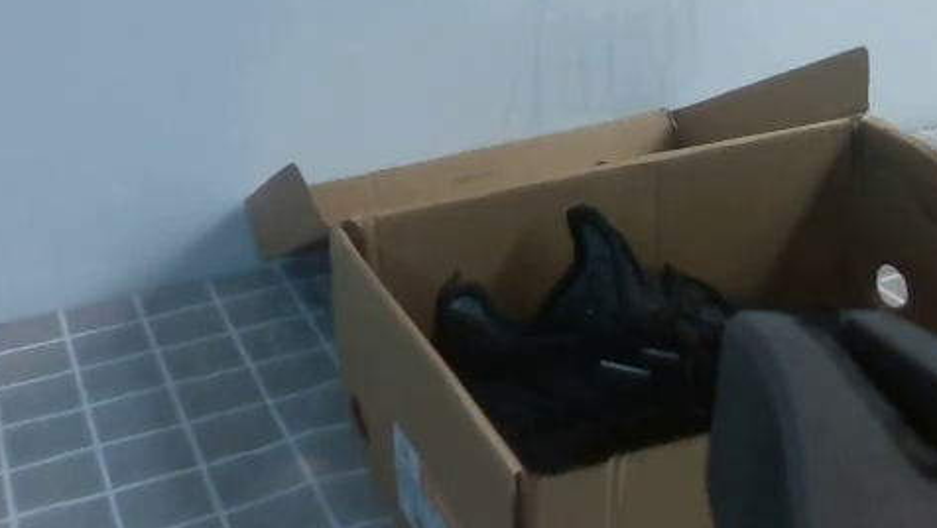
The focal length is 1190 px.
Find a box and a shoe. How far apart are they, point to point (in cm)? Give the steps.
Box: at (292, 213), depth ≈ 67.1 cm
Shoe: at (603, 375), depth ≈ 57.5 cm
Gap across the image ≈ 17.1 cm
Depth gap = 67.1 - 57.5 = 9.6 cm
Total distance = sqrt(gap across the image^2 + depth gap^2) = sqrt(17.1^2 + 9.6^2) = 19.6 cm
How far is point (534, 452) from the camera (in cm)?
56.4
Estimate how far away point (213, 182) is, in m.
0.78
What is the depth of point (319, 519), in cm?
58.8
